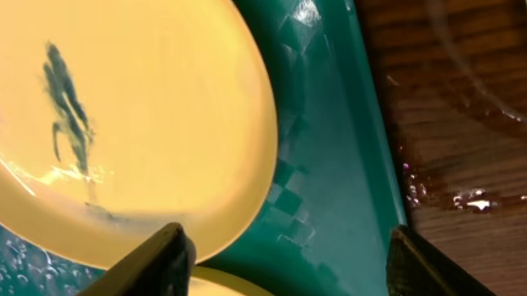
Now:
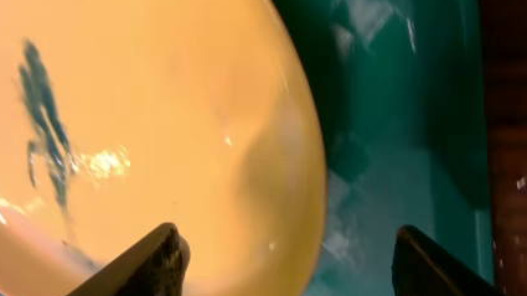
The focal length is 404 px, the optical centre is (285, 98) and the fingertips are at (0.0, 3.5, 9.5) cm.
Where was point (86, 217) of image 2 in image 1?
[105, 178]
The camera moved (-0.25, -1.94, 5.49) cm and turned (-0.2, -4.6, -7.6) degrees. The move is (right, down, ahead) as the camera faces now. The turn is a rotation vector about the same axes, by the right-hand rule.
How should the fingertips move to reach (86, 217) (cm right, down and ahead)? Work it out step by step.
Match in image 1: (105, 178)
Lens distortion: small
Corrected for the turn = (105, 178) rotated by (0.2, 4.6, 7.6) degrees = (134, 152)
Disparity in y = 152 - 217 = -65 px
Pixels from centre = 152 - 98 = 54 px
Depth = (focal length · move down - pixels from centre · move ahead) / disparity = (404 · (-1.94) - 54 · 5.49) / (-65) = (-783.76 - 296.46) / (-65) = -1080.22 / (-65) = 16.6 cm
Right of the camera = (x - centre x) · depth / focal length = (86 - 285) · 16.6 / 404 = -8.2 cm
Down from the camera = (y - centre y) · depth / focal length = (217 - 98) · 16.6 / 404 = 4.9 cm
From the fingertips = (right, down, depth) - fingertips = (-8.2, 4.9, 16.6) - (0.0, 3.5, 9.5) = (-8.2, 1.4, 7.1) cm
If I closed now, would that point be between the fingertips? no
